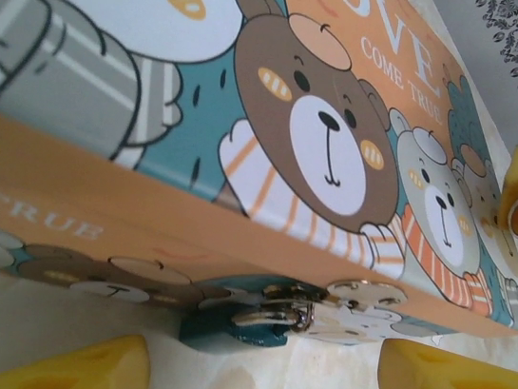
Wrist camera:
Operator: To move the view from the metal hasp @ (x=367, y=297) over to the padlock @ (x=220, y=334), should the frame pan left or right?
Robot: left
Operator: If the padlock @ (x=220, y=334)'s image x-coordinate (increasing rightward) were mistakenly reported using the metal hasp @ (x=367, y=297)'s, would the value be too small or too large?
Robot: too large
